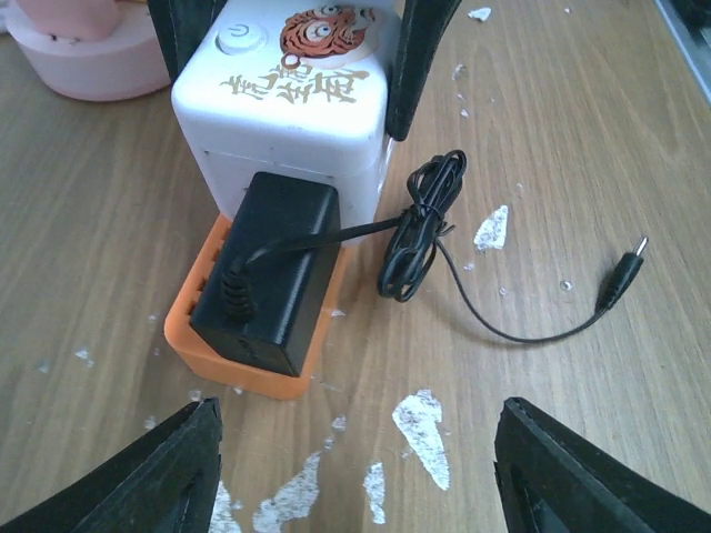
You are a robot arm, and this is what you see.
Query: If this image were projected onto a see-through screen, is the power button at pixel (236,38) on the right or left for viewers on the projector's side?
(A) right
(B) left
Result: B
Query: If the camera pans steadily, which direction, right or left, makes the power button at pixel (236,38) drop out of view soonest?
(A) right
(B) left
Result: A
